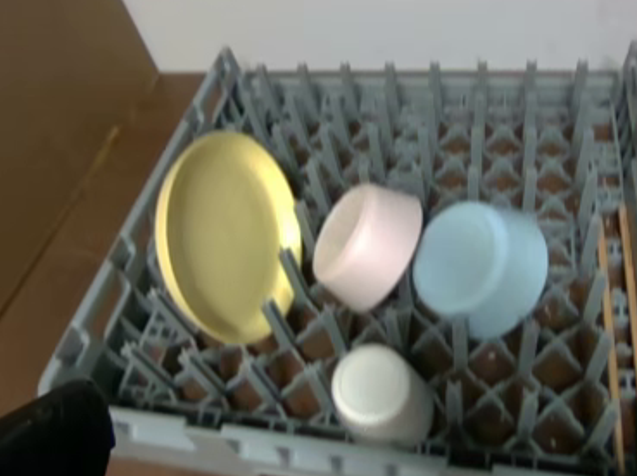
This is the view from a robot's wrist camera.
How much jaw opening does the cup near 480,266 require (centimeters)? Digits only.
10.7
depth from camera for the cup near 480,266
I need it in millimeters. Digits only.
440
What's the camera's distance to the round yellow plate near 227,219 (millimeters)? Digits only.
503
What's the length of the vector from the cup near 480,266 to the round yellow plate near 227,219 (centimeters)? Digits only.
22.6
